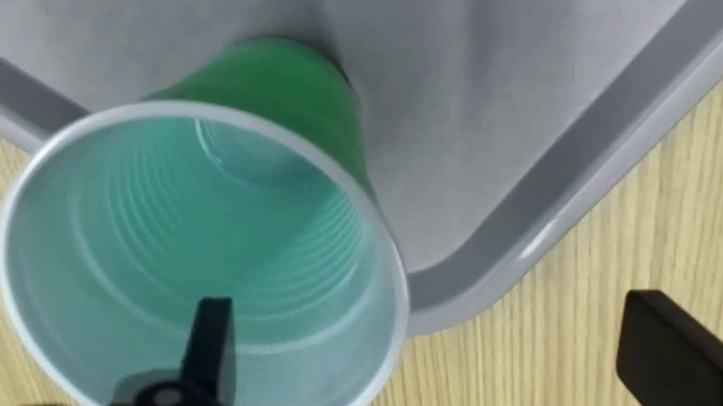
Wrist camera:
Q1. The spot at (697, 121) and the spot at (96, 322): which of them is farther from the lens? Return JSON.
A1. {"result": "spot at (697, 121)"}

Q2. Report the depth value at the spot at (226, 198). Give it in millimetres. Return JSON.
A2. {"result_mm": 253}

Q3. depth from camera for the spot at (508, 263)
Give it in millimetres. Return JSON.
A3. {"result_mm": 273}

